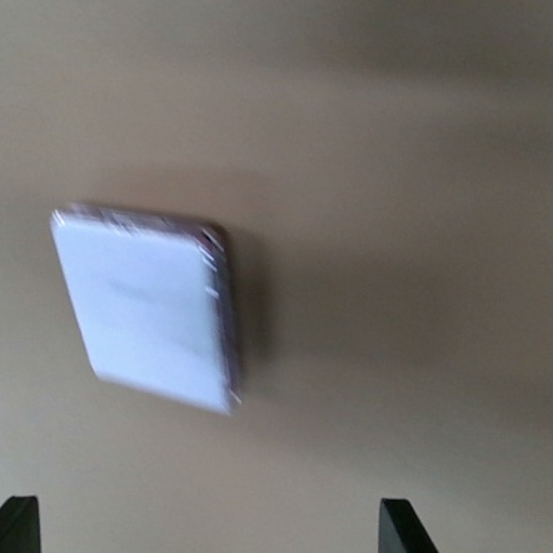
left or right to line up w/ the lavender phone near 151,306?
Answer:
The lavender phone near 151,306? left.
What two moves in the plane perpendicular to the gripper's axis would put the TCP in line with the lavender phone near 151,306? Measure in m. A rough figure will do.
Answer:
It's 0.03 meters left and 0.05 meters up.
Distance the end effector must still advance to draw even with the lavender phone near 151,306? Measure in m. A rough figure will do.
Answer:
About 0.08 meters.
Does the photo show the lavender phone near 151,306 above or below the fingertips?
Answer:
In the photo, the lavender phone near 151,306 is above the fingertips.
